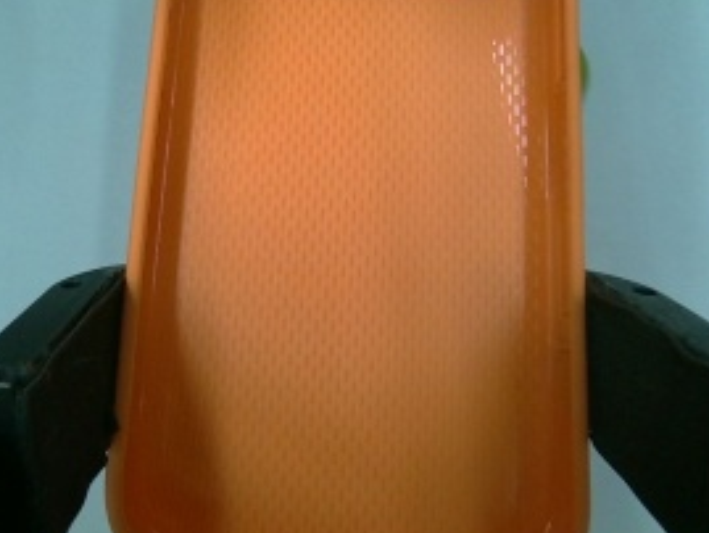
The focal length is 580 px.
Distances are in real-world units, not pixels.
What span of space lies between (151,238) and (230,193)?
0.016 meters

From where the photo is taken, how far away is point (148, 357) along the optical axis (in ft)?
0.286

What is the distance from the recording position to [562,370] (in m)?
0.088

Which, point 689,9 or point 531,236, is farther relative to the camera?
point 689,9

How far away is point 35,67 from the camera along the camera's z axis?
6.66 inches

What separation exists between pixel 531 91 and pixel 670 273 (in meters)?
0.112

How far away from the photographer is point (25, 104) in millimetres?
167

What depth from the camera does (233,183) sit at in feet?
0.312

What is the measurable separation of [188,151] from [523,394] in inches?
2.65

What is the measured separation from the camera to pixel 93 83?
17.1 cm

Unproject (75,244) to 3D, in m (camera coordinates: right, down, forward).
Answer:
(-0.083, -0.007, 0.162)

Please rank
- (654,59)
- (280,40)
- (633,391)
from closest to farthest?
1. (633,391)
2. (280,40)
3. (654,59)

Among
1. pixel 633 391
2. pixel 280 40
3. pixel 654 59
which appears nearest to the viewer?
pixel 633 391

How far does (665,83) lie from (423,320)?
0.151 meters

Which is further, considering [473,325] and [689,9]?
[689,9]

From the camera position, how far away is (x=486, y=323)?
95 millimetres

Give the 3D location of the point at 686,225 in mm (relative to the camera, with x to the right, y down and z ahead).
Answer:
(102, -13, 188)

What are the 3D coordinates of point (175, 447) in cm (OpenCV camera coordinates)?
(-2.8, 2.8, 8.7)

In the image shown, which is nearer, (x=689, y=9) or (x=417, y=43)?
(x=417, y=43)

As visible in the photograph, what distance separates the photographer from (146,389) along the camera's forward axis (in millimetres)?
86

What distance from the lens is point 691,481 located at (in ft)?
0.227

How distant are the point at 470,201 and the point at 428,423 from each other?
0.120 ft

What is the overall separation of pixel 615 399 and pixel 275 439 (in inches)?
1.91
